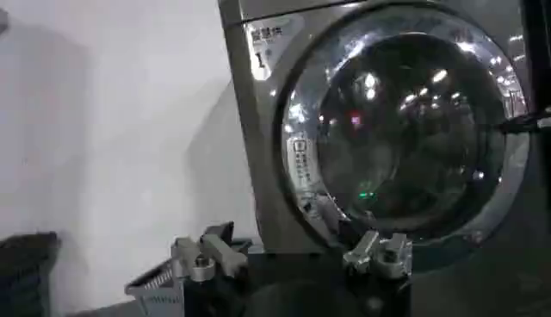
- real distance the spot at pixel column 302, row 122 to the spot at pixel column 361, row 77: 0.179m
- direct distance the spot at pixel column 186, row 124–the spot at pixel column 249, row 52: 0.725m
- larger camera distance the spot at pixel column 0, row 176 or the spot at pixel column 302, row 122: The spot at pixel column 0, row 176
